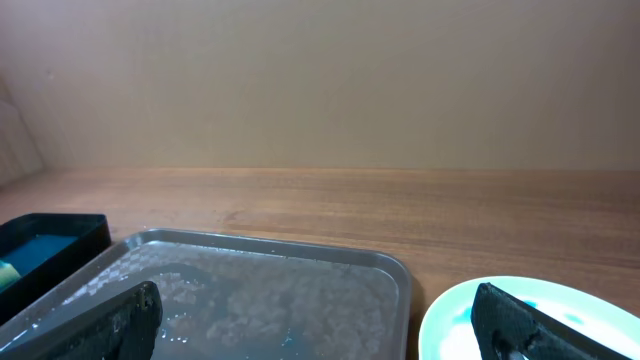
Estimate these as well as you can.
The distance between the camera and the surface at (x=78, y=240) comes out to 430 mm.
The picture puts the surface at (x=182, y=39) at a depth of 615 mm.
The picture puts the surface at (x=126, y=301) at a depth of 79 mm.
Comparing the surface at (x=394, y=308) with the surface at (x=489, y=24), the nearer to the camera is the surface at (x=394, y=308).
